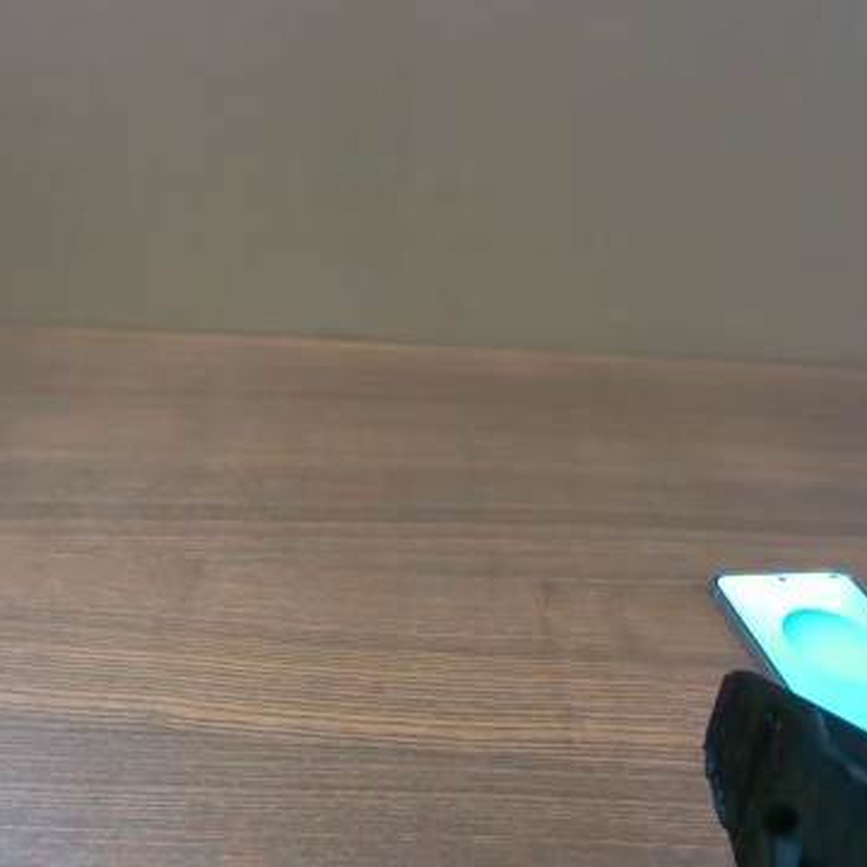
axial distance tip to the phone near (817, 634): 20 centimetres.
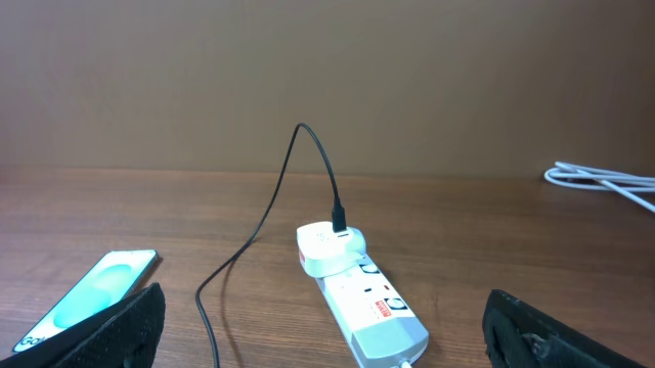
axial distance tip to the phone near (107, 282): 22 centimetres.
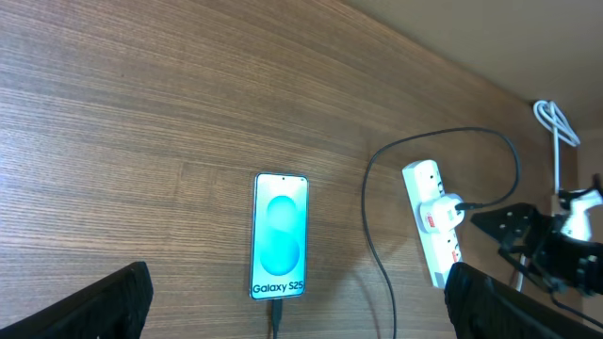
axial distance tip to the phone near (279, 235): 22 centimetres.
